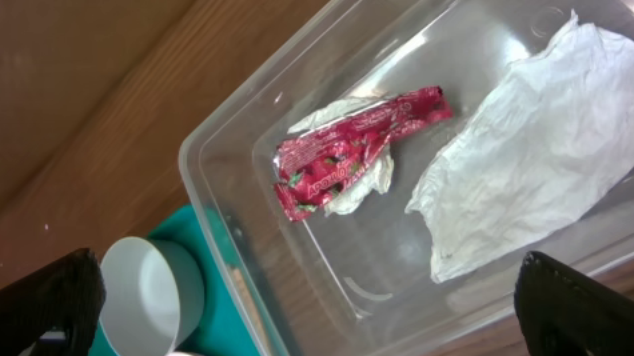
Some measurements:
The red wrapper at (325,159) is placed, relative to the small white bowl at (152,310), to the right in this shot.
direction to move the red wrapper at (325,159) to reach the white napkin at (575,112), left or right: right
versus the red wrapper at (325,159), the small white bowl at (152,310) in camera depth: farther
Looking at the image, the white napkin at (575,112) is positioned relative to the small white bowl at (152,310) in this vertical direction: up.
